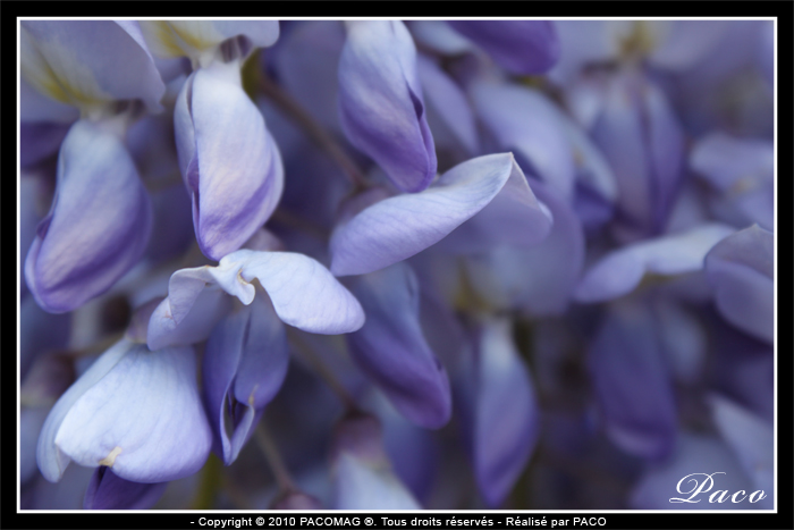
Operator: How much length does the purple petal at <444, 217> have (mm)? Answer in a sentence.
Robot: It measures roughly 19mm.
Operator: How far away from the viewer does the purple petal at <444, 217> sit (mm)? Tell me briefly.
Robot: 100mm from the camera.
